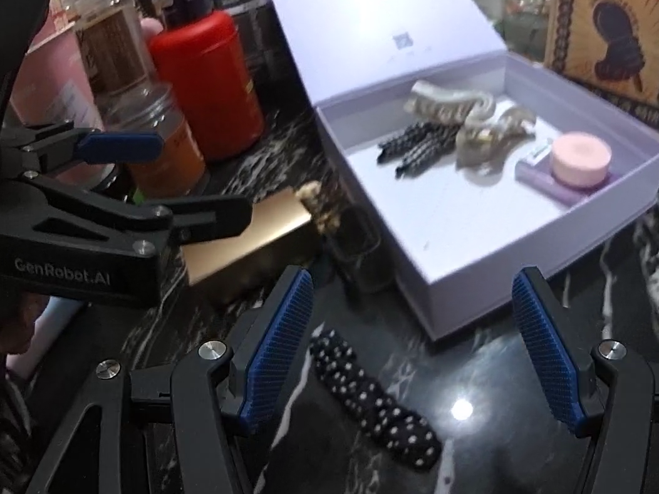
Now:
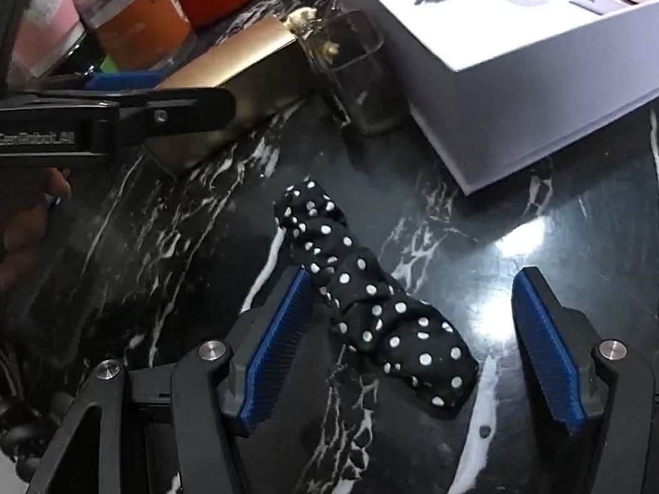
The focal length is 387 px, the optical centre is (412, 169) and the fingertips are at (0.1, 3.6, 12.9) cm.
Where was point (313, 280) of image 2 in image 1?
[341, 395]
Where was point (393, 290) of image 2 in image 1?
[390, 401]
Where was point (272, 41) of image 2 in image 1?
[291, 218]
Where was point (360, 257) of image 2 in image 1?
[371, 382]
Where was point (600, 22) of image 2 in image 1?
[532, 232]
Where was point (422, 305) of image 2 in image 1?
[408, 409]
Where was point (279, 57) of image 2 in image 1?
[297, 233]
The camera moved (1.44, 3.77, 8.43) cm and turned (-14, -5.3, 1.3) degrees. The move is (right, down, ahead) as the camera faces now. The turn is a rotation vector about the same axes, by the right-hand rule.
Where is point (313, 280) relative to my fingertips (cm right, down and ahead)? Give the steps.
Match in image 1: (341, 395)
Lens distortion: too large to triangulate
Estimated depth ≈ 12.1 cm
Right of the camera ≈ -3.3 cm
Down from the camera ≈ 3.7 cm
From the fingertips = (right, down, depth) - fingertips = (-3.3, 3.7, 12.1) - (0.1, 3.6, 12.9) = (-3.4, 0.1, -0.8) cm
Between the fingers? maybe
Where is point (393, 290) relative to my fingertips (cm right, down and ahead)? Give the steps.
Match in image 1: (390, 401)
Lens distortion: noticeable, but triangulation still works here
Corrected for the turn = (390, 401) rotated by (14, 5.3, -1.3) degrees = (430, 287)
Disparity in x = 430 - 393 = 37 px
Pixels from centre = 430 - 412 = 18 px
Depth = (focal length × move right - pixels from centre × move ahead) / disparity = (387 × 1.44 - 18 × 8.43) / 37 = (557.28 - 151.74) / 37 = 405.54 / 37 = 11.0 cm
Right of the camera = (x - centre x) × depth / focal length = (393 - 412) × 11.0 / 387 = -0.5 cm
Down from the camera = (y - centre y) × depth / focal length = (290 - 169) × 11.0 / 387 = 3.4 cm
From the fingertips = (right, down, depth) - fingertips = (-0.5, 3.4, 11.0) - (0.1, 3.6, 12.9) = (-0.6, -0.2, -1.9) cm
Between the fingers? yes
